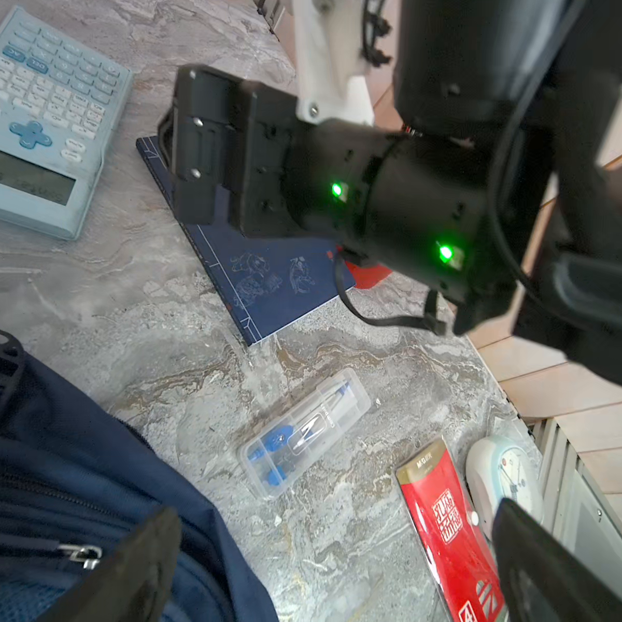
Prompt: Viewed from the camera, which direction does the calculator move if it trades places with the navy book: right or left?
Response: Right

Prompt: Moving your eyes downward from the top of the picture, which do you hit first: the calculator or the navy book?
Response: The calculator

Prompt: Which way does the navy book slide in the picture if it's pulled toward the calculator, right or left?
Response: Left

